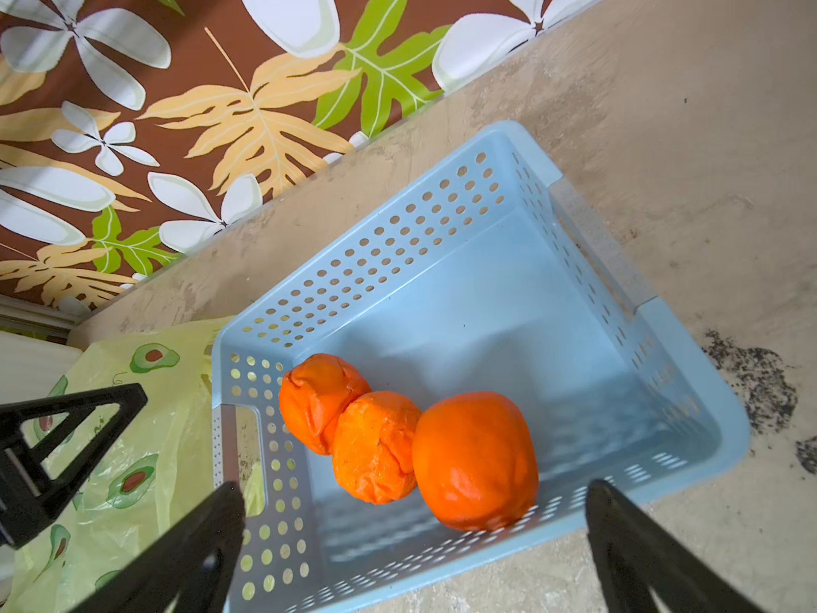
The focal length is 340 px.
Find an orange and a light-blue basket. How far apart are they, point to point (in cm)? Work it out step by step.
Orange: at (477, 475), depth ≈ 18.0 cm
Light-blue basket: at (480, 288), depth ≈ 28.7 cm
Offset in the image plane ≈ 9.9 cm
Depth offset = 28.7 - 18.0 = 10.7 cm
Distance = √(offset in the image plane² + depth offset²) = √(9.9² + 10.7²) = 14.6 cm
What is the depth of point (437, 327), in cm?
29.5
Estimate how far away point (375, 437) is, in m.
0.225
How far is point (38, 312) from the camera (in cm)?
67.0
